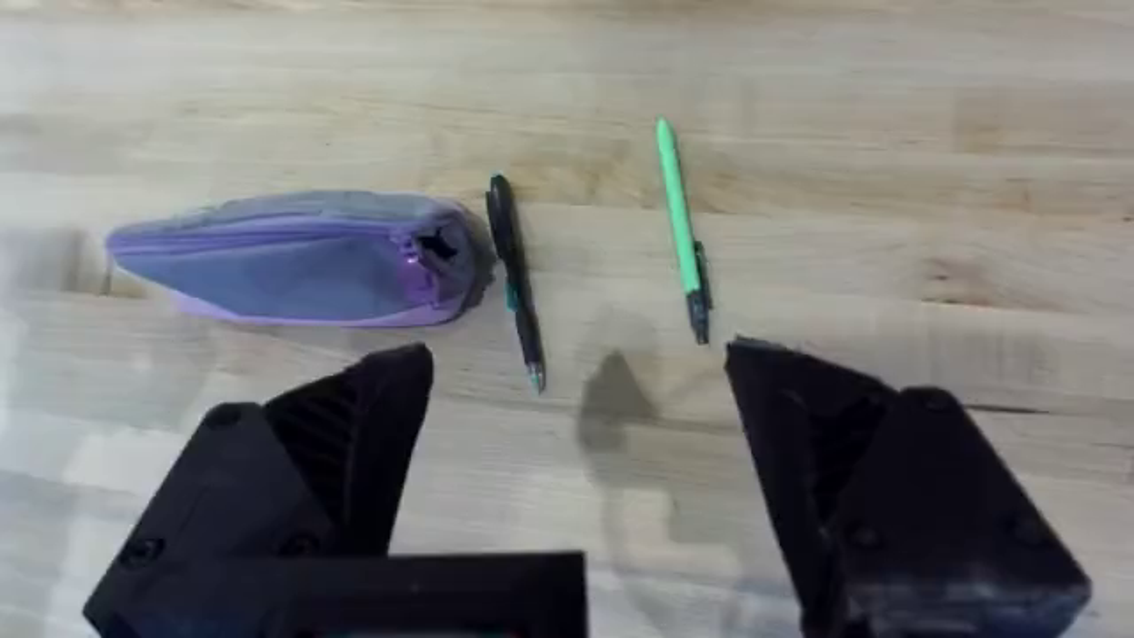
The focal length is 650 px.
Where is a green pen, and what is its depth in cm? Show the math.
Position in the image: (679, 222)
Edge pixels: (664, 118), (706, 345)
Size in the image = sqrt((706 - 664)^2 + (345 - 118)^2) = 231 px
True size: about 14.6 cm
Depth = focal length * true size / size in the image = 650 * 14.6 / 231 = 41.1 cm
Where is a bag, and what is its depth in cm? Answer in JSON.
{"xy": [293, 259], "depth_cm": 36.4}
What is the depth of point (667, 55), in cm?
42.7
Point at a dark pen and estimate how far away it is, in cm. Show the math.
Position in the image: (514, 273)
Edge pixels: (494, 174), (541, 393)
Size in the image = sqrt((541 - 494)^2 + (393 - 174)^2) = 224 px
True size: about 14.7 cm
Depth = focal length * true size / size in the image = 650 * 14.7 / 224 = 42.7 cm
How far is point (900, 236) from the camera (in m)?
0.386
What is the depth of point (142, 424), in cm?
46.6
